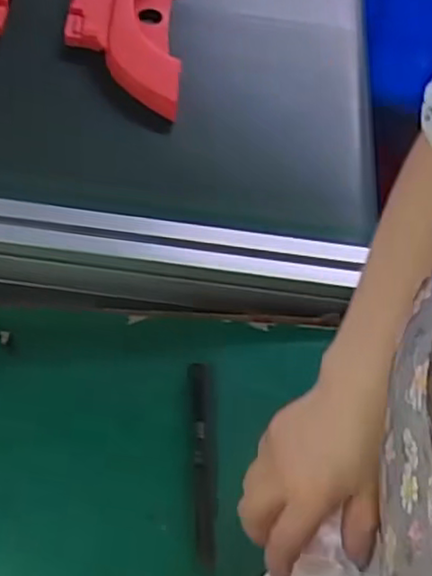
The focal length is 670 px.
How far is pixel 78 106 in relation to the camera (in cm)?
59.4

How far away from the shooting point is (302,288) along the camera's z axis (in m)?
0.55

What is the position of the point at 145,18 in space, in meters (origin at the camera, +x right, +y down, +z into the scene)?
(-0.071, -0.270, 0.666)

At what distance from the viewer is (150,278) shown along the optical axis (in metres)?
0.55

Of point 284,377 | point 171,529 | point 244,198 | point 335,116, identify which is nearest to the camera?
point 171,529

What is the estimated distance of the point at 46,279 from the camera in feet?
1.85

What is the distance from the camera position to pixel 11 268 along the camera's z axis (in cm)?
55.0

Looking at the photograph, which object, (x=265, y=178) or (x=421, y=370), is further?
(x=265, y=178)

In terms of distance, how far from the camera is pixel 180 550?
1.507ft

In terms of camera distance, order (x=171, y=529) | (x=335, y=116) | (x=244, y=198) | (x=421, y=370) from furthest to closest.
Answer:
(x=335, y=116) > (x=244, y=198) > (x=171, y=529) > (x=421, y=370)

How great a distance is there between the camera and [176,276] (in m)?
0.54

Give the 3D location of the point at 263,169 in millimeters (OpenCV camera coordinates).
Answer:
(43, -108, 615)

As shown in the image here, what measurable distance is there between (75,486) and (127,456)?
0.139 feet

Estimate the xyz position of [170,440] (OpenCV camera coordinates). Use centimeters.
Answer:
(-3.4, 11.2, 48.7)

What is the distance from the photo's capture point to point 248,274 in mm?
535

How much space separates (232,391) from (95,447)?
11.1 cm

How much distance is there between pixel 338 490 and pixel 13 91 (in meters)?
0.44

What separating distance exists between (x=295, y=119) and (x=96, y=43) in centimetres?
20.8

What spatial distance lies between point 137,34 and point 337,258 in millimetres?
288

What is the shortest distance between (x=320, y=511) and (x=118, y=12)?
19.25 inches

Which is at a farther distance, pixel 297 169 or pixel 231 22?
pixel 231 22

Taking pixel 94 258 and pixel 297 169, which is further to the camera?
pixel 297 169

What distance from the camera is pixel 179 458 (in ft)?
1.59
